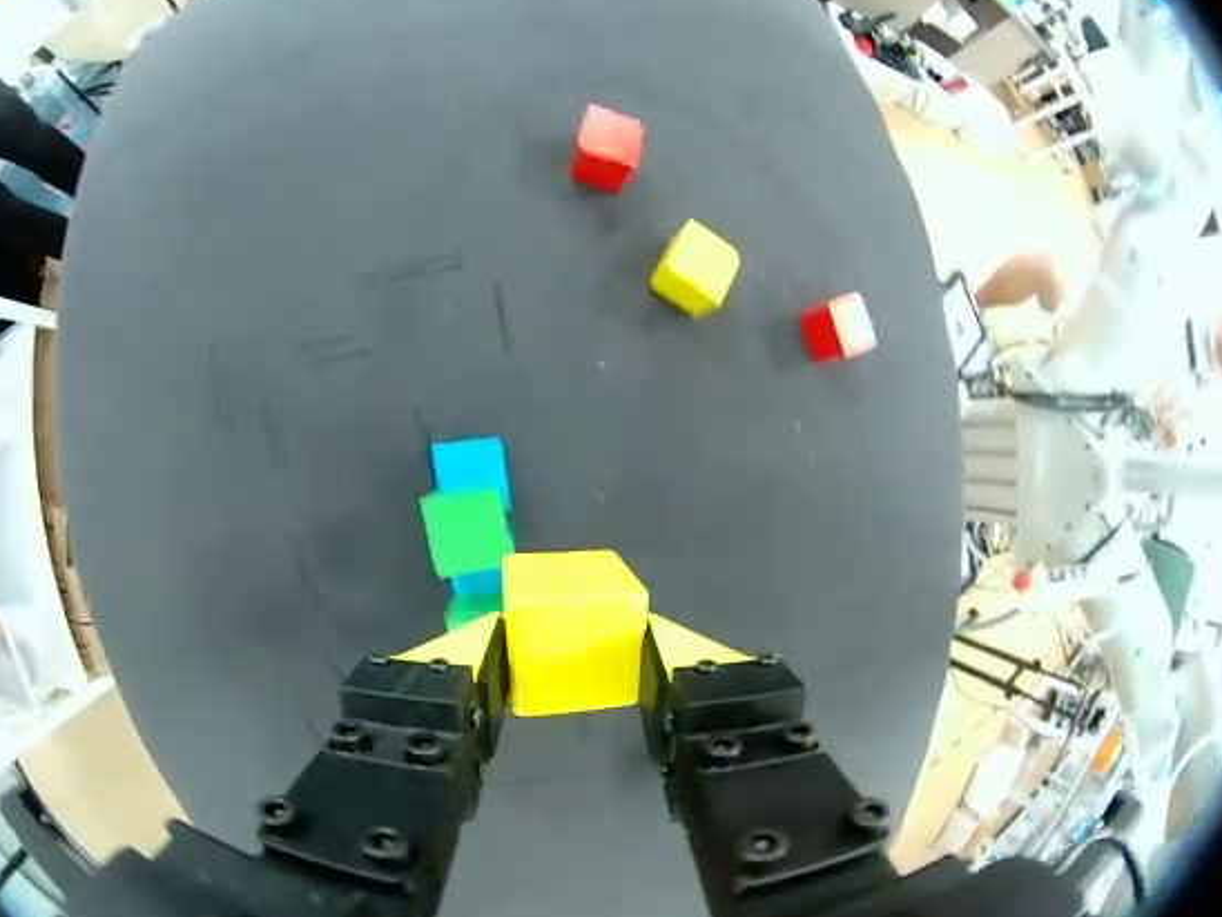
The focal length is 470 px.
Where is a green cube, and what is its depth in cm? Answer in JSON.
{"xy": [469, 534], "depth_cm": 16.9}
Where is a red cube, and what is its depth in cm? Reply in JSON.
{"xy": [612, 137], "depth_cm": 20.4}
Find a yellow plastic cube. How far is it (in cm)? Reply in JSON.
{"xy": [578, 605], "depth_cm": 9.3}
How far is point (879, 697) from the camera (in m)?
0.27
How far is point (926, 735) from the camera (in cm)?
28.9
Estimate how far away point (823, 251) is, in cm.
25.7
